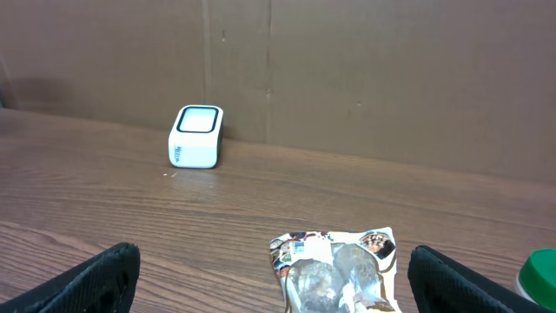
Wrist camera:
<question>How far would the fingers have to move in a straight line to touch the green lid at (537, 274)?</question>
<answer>about 26.8 cm</answer>
